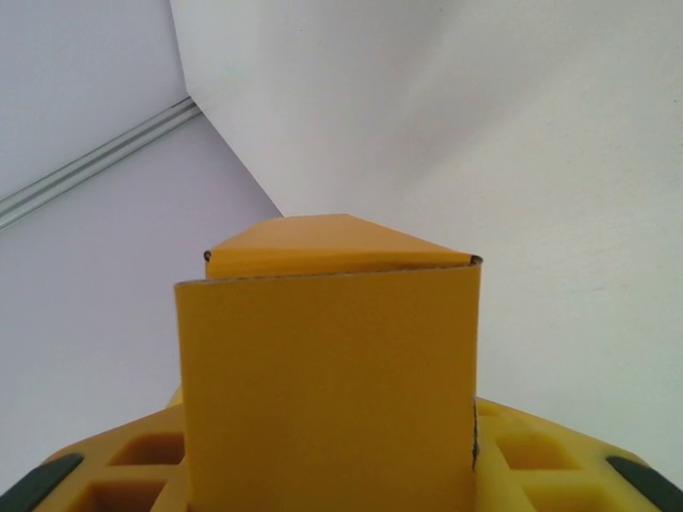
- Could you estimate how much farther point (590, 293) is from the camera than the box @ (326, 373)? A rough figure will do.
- About 218 mm.
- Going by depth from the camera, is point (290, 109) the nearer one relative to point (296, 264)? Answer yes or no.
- No.
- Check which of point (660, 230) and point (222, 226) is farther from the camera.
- That's point (222, 226).
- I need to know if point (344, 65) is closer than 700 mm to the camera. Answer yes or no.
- Yes.
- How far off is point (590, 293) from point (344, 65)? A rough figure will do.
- Roughly 245 mm.
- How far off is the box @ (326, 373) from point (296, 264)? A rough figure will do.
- approx 14 mm
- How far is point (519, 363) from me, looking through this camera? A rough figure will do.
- Around 406 mm.
